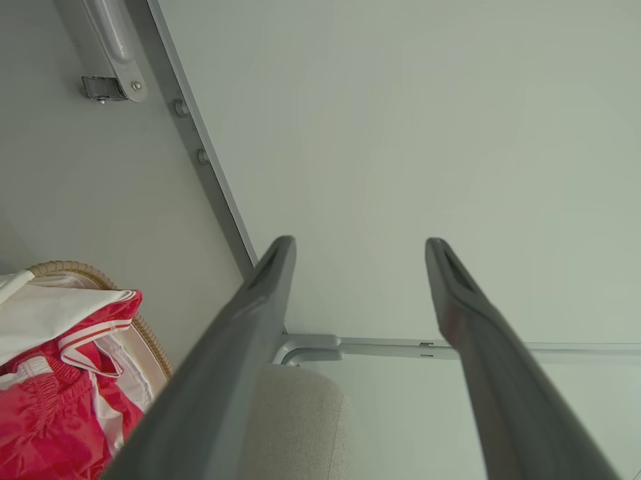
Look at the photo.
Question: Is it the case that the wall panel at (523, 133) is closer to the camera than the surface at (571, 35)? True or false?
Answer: False

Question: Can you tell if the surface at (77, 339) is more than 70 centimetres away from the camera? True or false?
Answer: False

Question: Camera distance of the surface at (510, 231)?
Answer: About 62.6 centimetres

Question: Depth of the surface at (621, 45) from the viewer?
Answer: About 40.0 centimetres

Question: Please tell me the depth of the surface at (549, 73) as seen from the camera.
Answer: About 45.0 centimetres

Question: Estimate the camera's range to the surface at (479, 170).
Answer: About 57.1 centimetres

